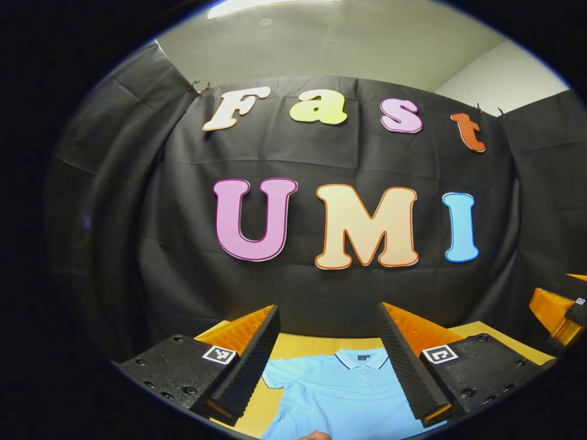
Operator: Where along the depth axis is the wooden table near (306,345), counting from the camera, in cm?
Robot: It's roughly 52 cm from the lens.
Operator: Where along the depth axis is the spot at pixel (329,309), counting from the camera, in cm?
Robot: It's roughly 56 cm from the lens.
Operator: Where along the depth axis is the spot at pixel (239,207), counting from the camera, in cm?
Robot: It's roughly 65 cm from the lens.
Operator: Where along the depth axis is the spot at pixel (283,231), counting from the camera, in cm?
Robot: It's roughly 60 cm from the lens.
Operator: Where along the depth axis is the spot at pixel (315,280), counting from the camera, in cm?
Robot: It's roughly 57 cm from the lens.
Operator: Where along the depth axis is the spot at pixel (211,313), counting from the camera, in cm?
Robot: It's roughly 65 cm from the lens.
